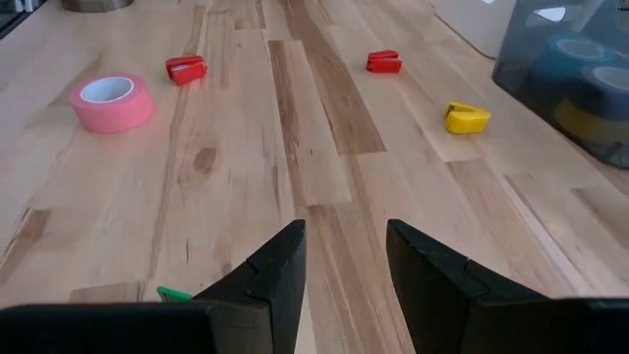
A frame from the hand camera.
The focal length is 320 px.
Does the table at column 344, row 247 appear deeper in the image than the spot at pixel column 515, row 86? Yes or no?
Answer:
no
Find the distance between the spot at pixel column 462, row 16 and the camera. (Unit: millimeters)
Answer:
about 455 millimeters
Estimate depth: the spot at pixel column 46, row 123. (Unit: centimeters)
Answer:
about 27.9 centimeters
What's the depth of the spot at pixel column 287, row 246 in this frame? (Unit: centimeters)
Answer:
about 8.3 centimeters
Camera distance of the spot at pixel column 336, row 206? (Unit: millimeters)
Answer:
about 233 millimeters
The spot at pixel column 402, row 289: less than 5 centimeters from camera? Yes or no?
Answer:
no
